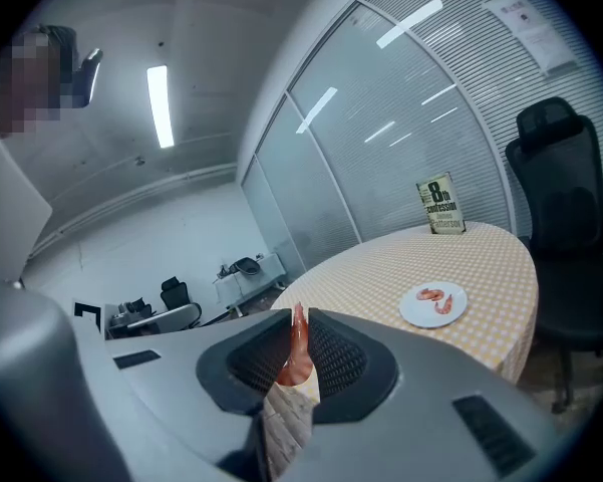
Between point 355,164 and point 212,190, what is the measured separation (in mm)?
2937

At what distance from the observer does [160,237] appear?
7.272 feet

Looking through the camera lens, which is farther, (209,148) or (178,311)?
(209,148)

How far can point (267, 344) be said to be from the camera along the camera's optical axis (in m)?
0.076

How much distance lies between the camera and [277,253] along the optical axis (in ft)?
9.207

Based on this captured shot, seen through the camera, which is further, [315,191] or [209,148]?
[209,148]

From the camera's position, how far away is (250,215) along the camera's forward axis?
3071 millimetres

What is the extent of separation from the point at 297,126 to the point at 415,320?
1.693 metres

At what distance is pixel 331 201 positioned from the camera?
1375 millimetres

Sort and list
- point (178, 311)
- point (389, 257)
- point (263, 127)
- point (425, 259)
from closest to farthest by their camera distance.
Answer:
point (178, 311) < point (425, 259) < point (389, 257) < point (263, 127)

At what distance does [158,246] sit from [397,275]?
3447 mm

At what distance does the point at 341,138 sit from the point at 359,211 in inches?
24.07

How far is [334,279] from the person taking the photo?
0.678 m

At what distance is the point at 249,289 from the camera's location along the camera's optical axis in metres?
2.454

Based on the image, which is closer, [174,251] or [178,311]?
[178,311]

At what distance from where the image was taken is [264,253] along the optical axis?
10.090 feet

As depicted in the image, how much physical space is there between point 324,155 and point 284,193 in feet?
2.691

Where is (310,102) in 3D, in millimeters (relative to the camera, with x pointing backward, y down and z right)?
(-1061, -1234, 86)

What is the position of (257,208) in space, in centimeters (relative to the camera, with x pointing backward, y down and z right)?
(-273.2, -61.0, -82.9)

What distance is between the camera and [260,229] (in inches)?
118.48

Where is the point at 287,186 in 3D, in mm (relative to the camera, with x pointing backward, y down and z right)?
(-1794, -676, -173)

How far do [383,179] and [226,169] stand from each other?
9.377ft

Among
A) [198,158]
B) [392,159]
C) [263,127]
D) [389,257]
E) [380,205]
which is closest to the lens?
[389,257]
